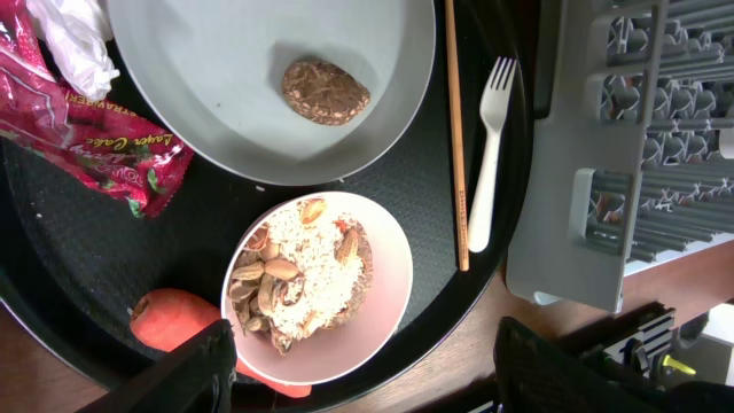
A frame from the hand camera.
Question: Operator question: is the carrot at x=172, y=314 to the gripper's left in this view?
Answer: yep

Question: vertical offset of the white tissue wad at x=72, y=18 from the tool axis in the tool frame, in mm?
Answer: It's 75 mm up.

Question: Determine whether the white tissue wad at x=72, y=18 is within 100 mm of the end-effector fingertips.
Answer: nope

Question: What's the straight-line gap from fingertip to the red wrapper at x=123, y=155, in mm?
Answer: It measures 161 mm.

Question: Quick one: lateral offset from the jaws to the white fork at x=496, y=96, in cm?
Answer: It comes to 10.4 cm right.

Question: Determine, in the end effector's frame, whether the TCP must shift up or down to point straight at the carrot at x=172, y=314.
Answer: You'd move down.

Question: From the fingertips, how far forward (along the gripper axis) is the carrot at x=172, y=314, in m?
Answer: About 0.081 m.

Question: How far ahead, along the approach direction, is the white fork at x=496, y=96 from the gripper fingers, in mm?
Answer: The white fork at x=496, y=96 is 241 mm ahead.

